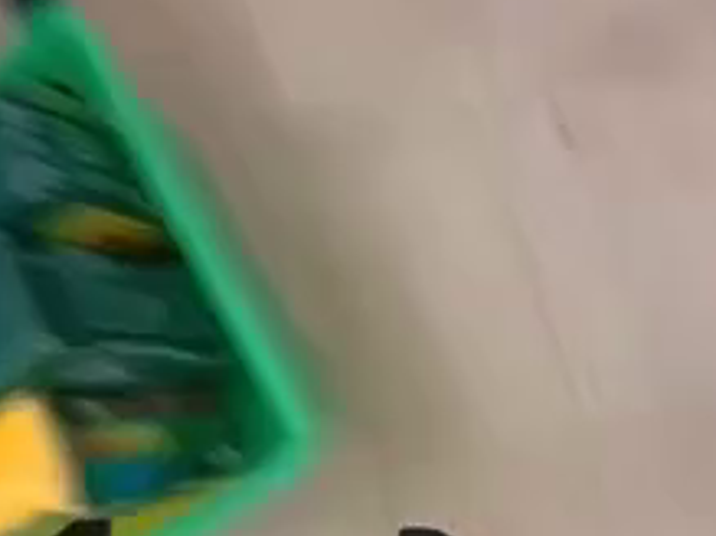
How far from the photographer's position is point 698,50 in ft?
0.778

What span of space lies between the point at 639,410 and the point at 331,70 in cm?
10.5

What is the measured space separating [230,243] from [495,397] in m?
0.075

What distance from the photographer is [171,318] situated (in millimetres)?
232

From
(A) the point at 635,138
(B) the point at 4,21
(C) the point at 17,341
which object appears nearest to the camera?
(C) the point at 17,341

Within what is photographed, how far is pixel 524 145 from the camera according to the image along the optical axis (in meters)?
0.247

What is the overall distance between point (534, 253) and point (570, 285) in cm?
1.0

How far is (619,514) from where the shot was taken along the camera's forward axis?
0.233 m

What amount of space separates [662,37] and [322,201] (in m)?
0.079

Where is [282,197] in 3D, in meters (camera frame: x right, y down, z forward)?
(-0.019, -0.017, 0.264)

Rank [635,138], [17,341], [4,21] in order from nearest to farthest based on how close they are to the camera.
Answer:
1. [17,341]
2. [635,138]
3. [4,21]

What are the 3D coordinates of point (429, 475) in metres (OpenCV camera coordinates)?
(0.016, 0.048, 0.246)

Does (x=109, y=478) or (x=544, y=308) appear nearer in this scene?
(x=109, y=478)

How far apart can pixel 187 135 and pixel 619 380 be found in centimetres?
12.0

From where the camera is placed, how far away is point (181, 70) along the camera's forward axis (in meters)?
0.277

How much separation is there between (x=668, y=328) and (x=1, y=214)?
138mm

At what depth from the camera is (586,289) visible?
23.9 centimetres

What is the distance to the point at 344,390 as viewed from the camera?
25.5 cm

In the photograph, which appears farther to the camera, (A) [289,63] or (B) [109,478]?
(A) [289,63]

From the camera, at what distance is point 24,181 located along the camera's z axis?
204mm

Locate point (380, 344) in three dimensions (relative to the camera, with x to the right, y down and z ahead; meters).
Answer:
(0.004, 0.018, 0.253)

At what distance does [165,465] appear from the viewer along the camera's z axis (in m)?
0.222
